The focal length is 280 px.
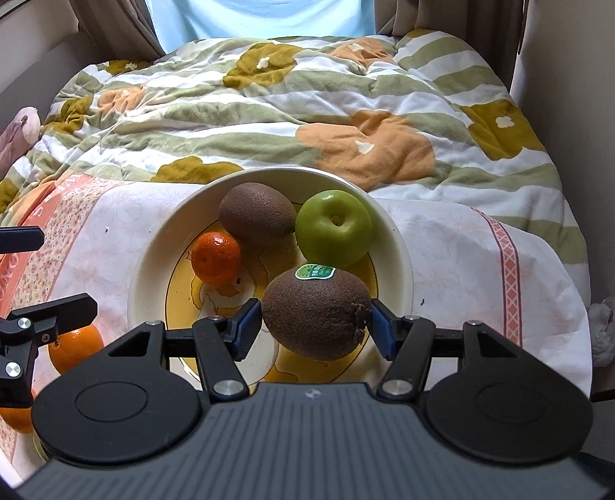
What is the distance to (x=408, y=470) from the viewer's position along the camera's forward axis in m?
0.033

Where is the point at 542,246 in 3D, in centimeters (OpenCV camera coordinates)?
(22.4, 1.0, 21.0)

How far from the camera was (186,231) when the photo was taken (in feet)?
0.752

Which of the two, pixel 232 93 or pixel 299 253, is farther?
pixel 232 93

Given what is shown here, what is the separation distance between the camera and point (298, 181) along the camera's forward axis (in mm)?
231

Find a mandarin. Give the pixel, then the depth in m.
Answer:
(215, 257), 0.189 m

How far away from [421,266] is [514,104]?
2.358 feet

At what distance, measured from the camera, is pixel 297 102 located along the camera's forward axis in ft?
2.111

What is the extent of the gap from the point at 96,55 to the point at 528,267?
1926mm

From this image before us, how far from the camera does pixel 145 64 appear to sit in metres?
1.116

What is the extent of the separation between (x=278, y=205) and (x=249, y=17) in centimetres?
137.4

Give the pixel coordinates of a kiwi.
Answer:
(256,210)

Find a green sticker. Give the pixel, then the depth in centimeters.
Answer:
[314, 272], 13.1 centimeters

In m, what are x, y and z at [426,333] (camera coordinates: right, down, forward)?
(0.038, 0.032, 0.085)

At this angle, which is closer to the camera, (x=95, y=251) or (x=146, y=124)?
(x=95, y=251)

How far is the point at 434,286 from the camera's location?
0.655ft

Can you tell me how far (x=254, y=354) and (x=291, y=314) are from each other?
0.264 ft

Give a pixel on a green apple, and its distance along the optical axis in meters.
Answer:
(334,228), 0.174 meters

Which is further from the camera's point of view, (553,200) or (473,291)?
(553,200)

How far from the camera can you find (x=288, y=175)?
232mm

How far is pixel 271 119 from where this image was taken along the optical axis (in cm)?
63.9
